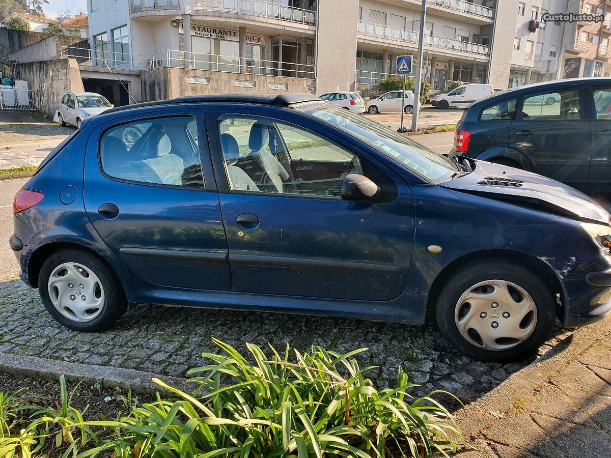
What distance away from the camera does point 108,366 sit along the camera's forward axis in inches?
122

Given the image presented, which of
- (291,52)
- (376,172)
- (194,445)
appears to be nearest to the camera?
(194,445)

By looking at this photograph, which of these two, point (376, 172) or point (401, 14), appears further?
point (401, 14)

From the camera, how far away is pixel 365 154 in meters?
3.20

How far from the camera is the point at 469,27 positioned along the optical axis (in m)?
46.3

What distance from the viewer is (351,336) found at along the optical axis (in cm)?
351

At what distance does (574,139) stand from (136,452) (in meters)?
6.23

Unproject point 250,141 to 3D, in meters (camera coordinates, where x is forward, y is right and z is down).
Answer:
(3.65, -0.41, -0.66)

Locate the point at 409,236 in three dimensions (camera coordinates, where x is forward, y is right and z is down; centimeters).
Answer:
(304, 65, 5)

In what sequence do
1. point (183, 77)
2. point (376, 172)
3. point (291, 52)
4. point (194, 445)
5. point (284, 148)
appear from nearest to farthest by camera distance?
point (194, 445)
point (376, 172)
point (284, 148)
point (183, 77)
point (291, 52)

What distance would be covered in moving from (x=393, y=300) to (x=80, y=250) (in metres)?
2.31

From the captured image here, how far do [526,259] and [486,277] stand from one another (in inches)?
10.7

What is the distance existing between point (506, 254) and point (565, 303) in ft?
1.52

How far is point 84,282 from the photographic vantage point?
12.0 feet

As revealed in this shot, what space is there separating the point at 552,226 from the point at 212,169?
221cm

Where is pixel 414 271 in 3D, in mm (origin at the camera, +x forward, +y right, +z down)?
(3082, 691, 269)

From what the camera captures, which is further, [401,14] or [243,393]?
[401,14]

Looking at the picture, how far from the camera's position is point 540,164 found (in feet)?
20.7

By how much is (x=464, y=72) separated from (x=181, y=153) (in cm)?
4990

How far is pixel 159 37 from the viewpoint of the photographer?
102 feet

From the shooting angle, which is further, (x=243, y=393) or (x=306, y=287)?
(x=306, y=287)

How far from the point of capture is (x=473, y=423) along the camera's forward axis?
239cm

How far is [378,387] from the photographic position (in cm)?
286
